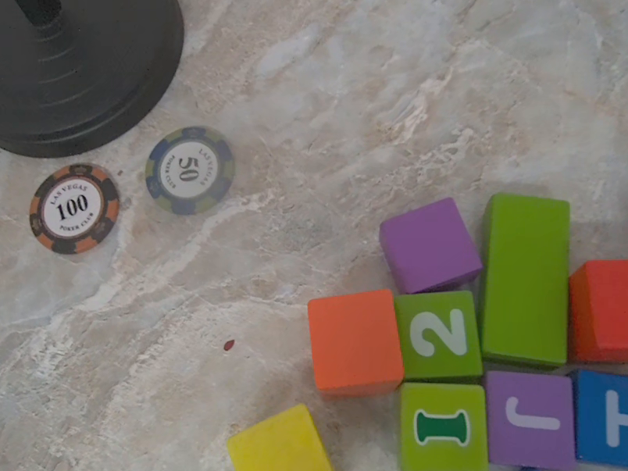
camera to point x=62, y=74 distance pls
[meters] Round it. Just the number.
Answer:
0.25
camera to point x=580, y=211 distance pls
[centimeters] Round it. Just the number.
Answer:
22
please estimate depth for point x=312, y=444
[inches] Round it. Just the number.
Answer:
7
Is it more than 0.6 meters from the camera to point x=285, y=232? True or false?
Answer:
False.
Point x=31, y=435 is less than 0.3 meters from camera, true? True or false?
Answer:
True.
